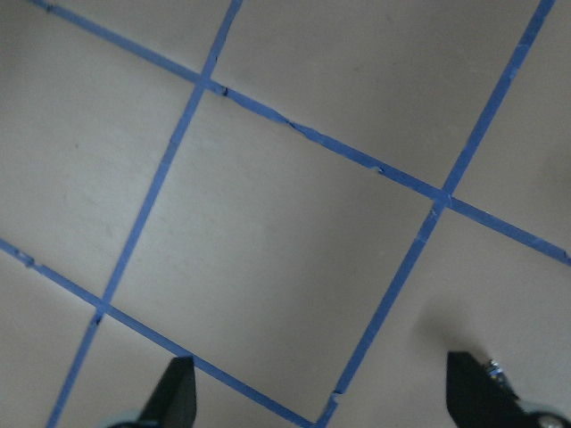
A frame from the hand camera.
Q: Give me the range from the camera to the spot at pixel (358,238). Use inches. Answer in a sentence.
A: The spot at pixel (358,238) sits 14.3 in from the camera.
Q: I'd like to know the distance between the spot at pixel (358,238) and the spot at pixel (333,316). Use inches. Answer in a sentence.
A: The estimated distance from the spot at pixel (333,316) to the spot at pixel (358,238) is 2.9 in.
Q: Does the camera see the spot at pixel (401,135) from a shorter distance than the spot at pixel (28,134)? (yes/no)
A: yes
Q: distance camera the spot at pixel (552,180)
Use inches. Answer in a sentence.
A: The spot at pixel (552,180) has a depth from the camera of 13.0 in.
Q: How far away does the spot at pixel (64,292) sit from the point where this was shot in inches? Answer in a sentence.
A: From the lens, the spot at pixel (64,292) is about 16.7 in away.
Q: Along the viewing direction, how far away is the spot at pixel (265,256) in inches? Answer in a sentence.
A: From the viewpoint of this photo, the spot at pixel (265,256) is 15.0 in away.
